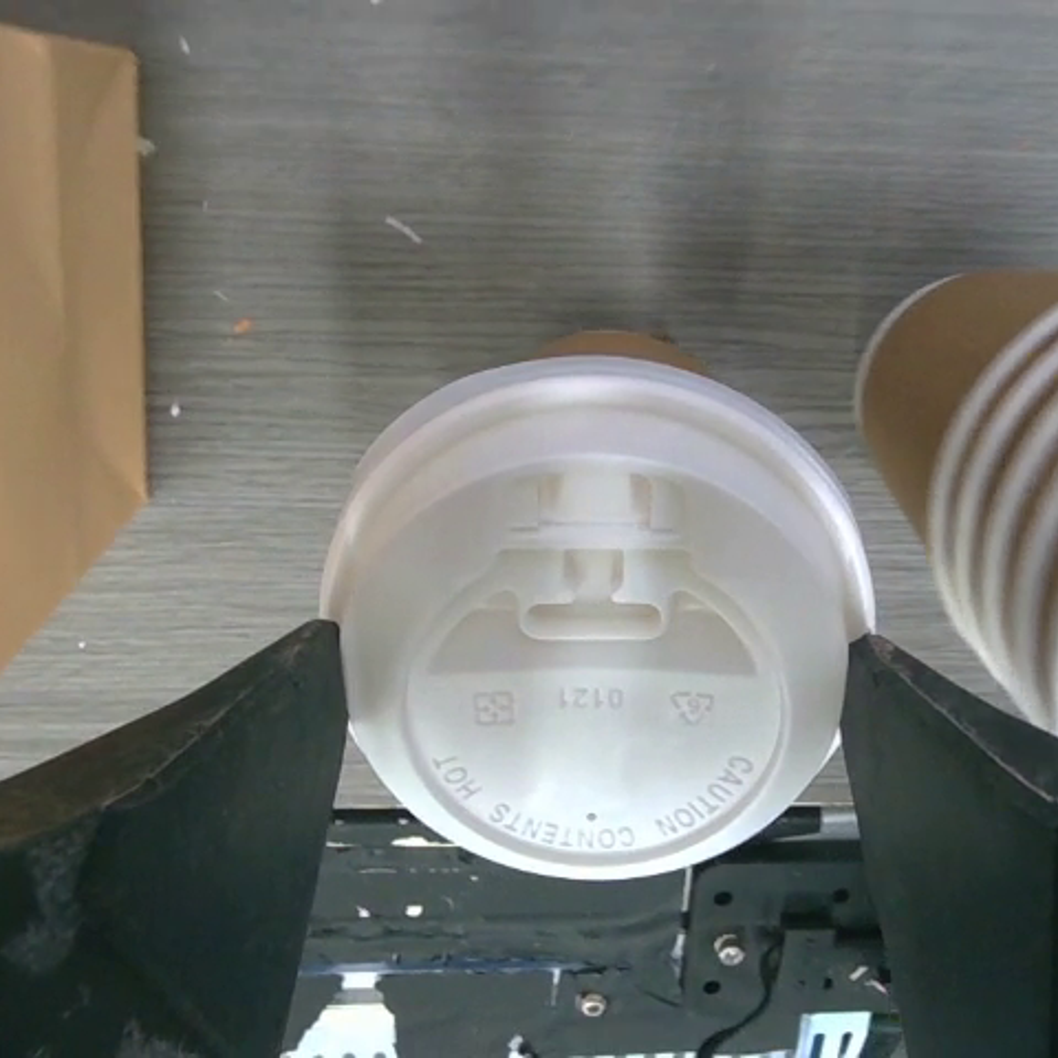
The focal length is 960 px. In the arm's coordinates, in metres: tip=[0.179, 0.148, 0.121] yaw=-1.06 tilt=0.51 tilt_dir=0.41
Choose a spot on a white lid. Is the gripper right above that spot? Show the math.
White lid: pixel (596, 585)
Spot straight below the gripper: (595, 656)
Offset right in the picture ≈ 0.000 m
Offset up in the picture ≈ 0.017 m
Picture right, in the arm's axes = (cos(yaw), sin(yaw)) = (cos(-1.06), sin(-1.06)) = (0.489, -0.872)
Picture up, in the arm's axes = (-sin(yaw), cos(yaw)) = (0.872, 0.489)
Move = offset right × picture right + offset up × picture up = 0.000 × (0.489, -0.872) + 0.017 × (0.872, 0.489) = (0.015, 0.008) m
New position = tip + move = (0.179, 0.148) + (0.015, 0.008) = (0.194, 0.156) m
Length of the move = √(0.015² + 0.008²) = 0.017 m
Lined up (within 0.02 m)? 0.017 < 0.02, so yes
